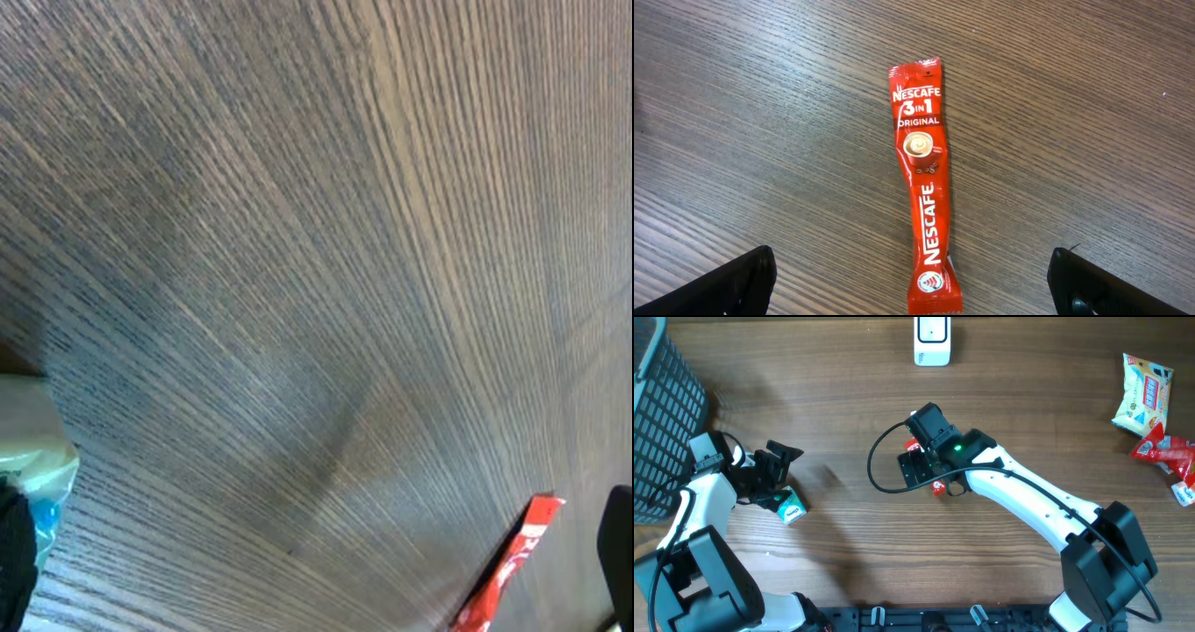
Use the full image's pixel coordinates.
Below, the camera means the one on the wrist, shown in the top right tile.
Question: Distance of point (1190, 106) from the lens?
Answer: Somewhere near 17.4 centimetres.

Question: Tell me how far it is between the table @ (1090, 104) and the sachet @ (920, 189).
Answer: It's about 11.9 centimetres.

Question: From this vantage point, how far off is the table @ (1090, 104)?
Answer: The table @ (1090, 104) sits about 17.8 centimetres away.

Question: Estimate the camera's range to the sachet @ (920, 189).
Answer: Somewhere near 17.1 centimetres.

